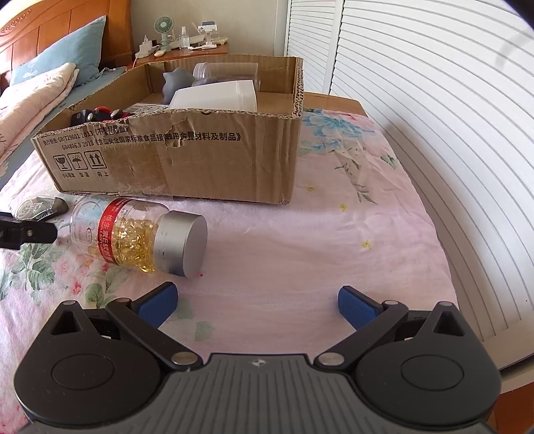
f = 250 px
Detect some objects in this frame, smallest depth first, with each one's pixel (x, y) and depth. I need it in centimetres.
- small clear bottle: [143, 235]; 12.9 cm
- cardboard box: [240, 156]; 15.9 cm
- white plastic bottle: [240, 95]; 20.3 cm
- gray toy: [180, 78]; 25.9 cm
- clear plastic jar: [228, 71]; 29.0 cm
- small green fan: [164, 25]; 84.6 cm
- small clear bottle: [185, 42]; 94.6 cm

